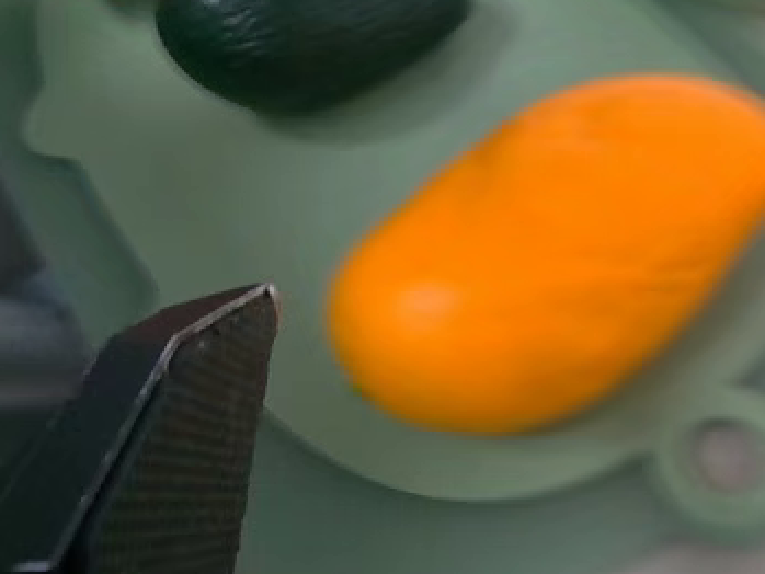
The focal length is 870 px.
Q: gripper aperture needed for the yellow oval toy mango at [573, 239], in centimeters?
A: About 5.9 centimeters.
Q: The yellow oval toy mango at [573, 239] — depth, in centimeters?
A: Estimated at 17.3 centimeters.
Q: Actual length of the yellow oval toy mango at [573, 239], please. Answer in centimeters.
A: close to 11.1 centimeters
